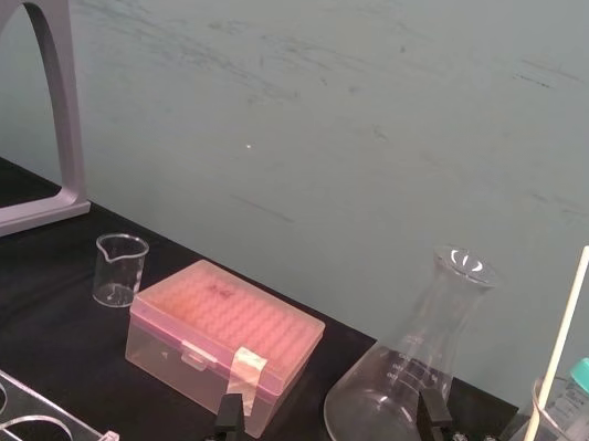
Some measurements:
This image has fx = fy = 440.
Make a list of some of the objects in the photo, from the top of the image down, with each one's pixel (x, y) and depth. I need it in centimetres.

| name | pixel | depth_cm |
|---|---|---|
| small glass beaker | [121, 256] | 35.8 |
| pink pipette tip box | [203, 331] | 28.2 |

